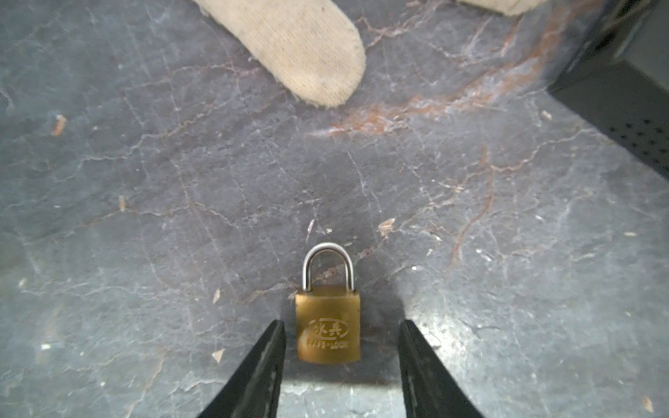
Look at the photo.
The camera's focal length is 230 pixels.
What is the depth value of the steel shackle in cm? Leave out the unit.
Answer: 9.6
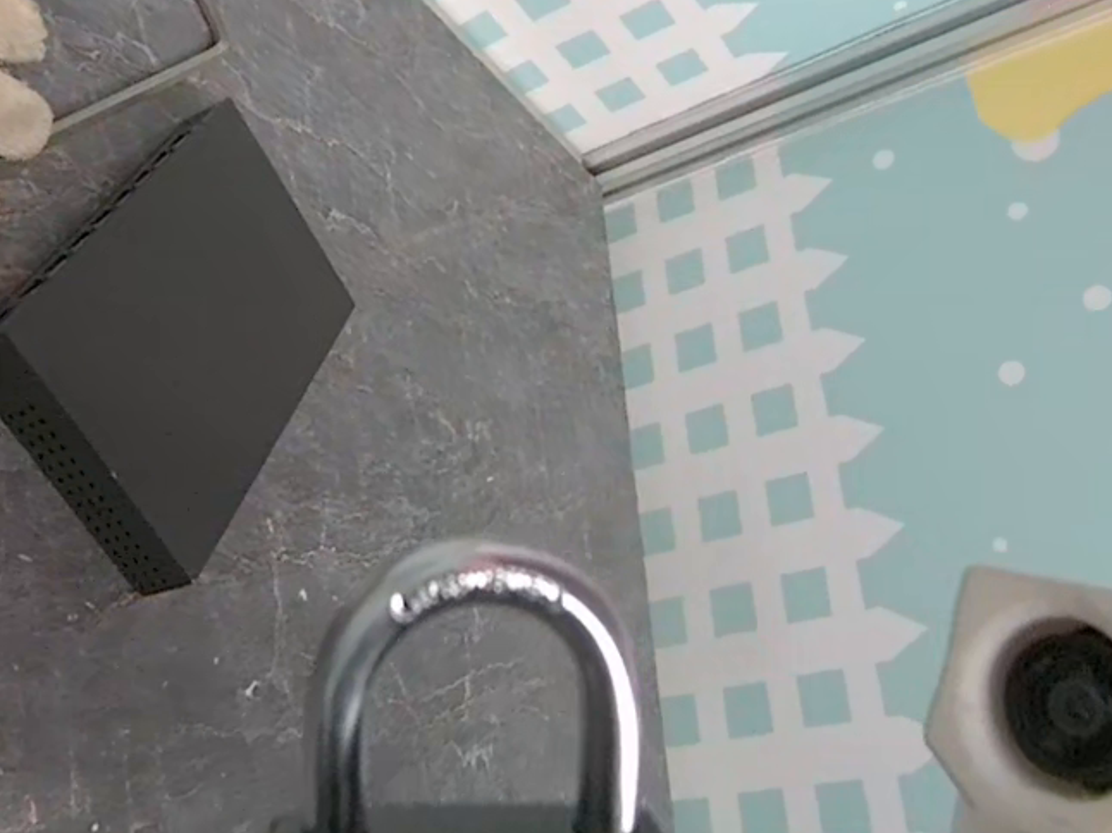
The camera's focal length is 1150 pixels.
What is the depth value of the black box in cm? Leave out the unit.
Answer: 38.6
